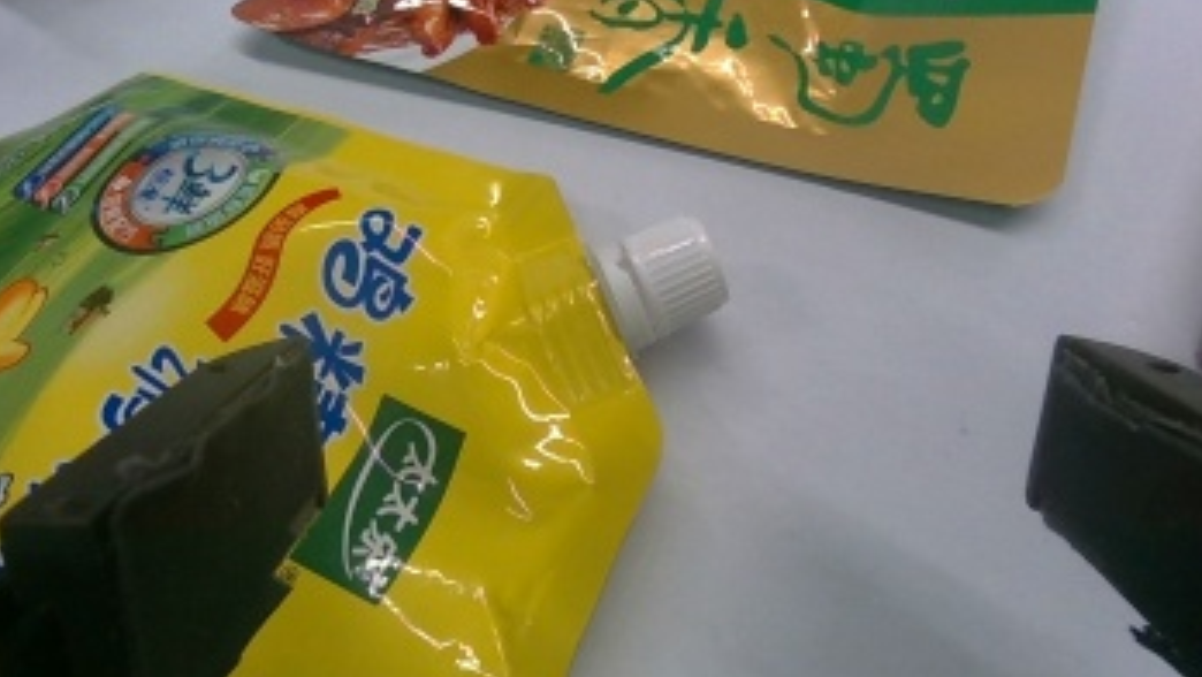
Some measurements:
[request] Relative position in the image: is the yellow spouted pouch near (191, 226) right or left of the white cap near (664, 288)?
[reply] Left
[request] Is the white cap near (664, 288) less than 1.7 inches wide from edge to edge?
[reply] Yes
